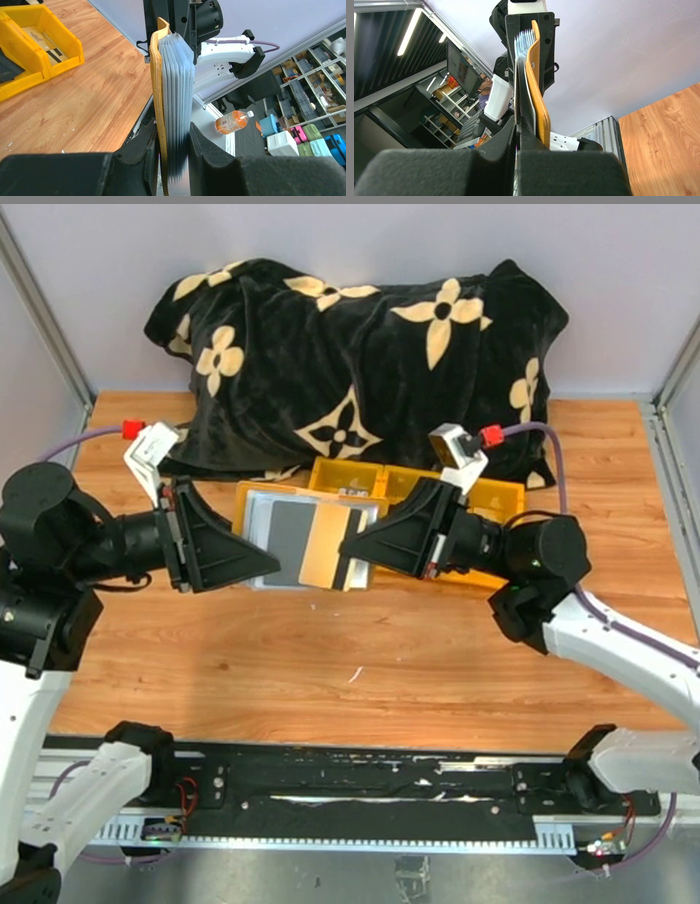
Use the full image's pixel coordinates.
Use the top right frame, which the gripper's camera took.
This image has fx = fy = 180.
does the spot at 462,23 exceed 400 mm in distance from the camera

Yes.

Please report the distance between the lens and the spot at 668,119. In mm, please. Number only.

533

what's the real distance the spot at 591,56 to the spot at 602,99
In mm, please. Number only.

187

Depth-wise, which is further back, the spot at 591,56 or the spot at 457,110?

spot at 457,110

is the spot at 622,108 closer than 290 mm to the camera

No.

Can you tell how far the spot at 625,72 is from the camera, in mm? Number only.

646

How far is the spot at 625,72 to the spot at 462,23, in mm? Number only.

697

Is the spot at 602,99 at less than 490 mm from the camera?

No.

